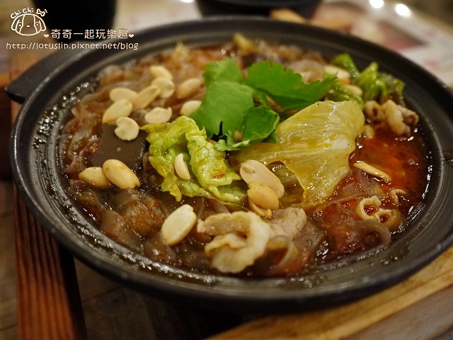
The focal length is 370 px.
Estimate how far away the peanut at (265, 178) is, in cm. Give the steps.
Edges: (239, 168), (284, 187)
Real span ~ 1.7 cm
Span in pixels = sqrt((284 - 239)**2 + (187 - 168)**2) = 49 px
Distance = focal length * real span / span in pixels = 370 * 1.7 / 49 = 12.8 cm
